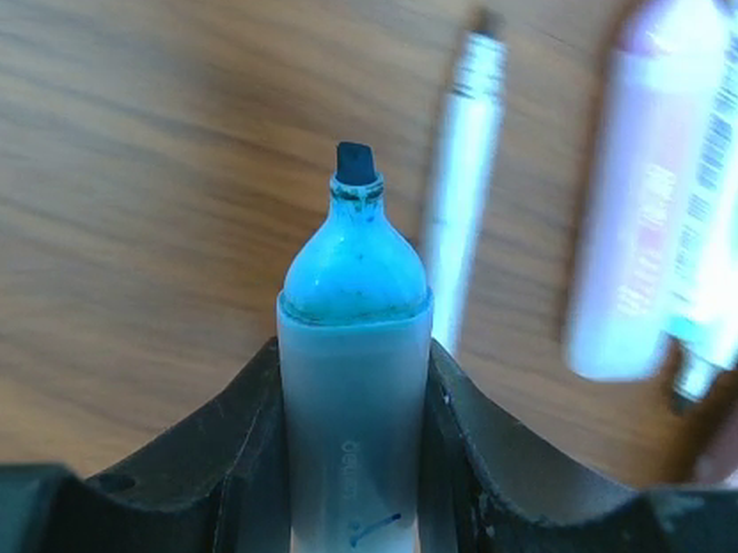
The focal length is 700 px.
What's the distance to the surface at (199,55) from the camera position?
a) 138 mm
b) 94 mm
a
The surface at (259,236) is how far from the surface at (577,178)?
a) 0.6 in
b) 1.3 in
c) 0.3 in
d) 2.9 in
d
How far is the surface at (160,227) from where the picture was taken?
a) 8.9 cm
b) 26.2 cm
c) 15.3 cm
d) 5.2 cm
c
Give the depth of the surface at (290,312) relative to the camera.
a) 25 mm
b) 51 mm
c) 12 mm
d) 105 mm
d
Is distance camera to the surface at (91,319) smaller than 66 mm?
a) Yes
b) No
b
